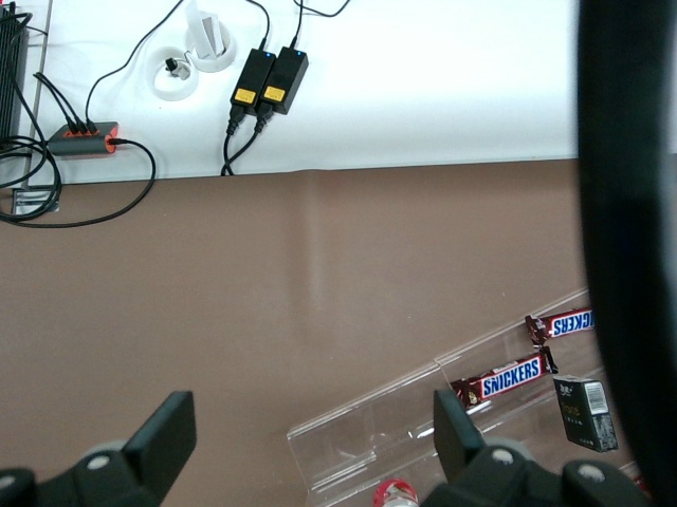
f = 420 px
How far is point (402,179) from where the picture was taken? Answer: 67.1 cm
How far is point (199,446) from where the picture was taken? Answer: 56.6 cm
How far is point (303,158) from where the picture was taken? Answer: 67.4 cm
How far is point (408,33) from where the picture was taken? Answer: 71.6 cm
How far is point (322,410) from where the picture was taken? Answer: 55.7 cm
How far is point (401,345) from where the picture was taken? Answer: 57.8 cm
